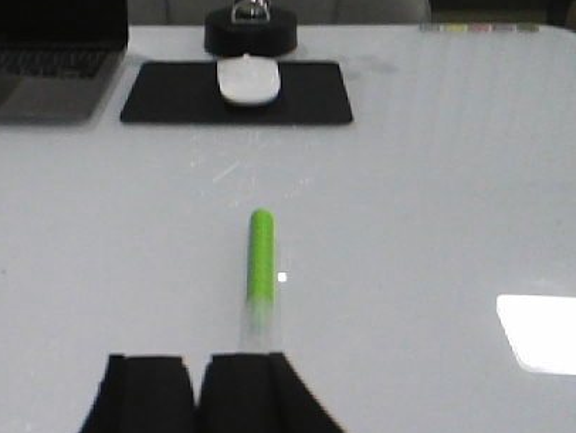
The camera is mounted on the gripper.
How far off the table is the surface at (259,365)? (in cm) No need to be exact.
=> It's 17 centimetres up.
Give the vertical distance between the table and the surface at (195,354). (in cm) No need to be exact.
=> Its height is 0 centimetres.
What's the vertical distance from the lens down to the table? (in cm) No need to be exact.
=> The camera is at 25 centimetres.
